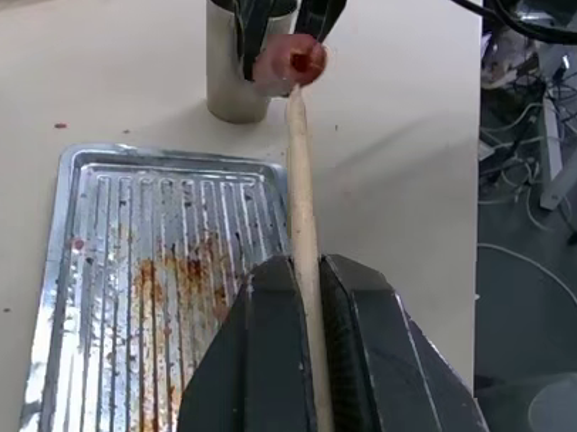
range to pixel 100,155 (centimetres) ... 32.2
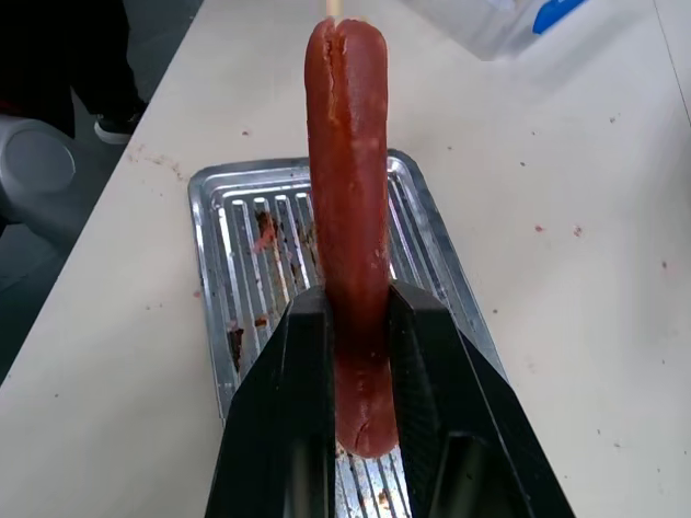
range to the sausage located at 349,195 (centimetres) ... 8.5
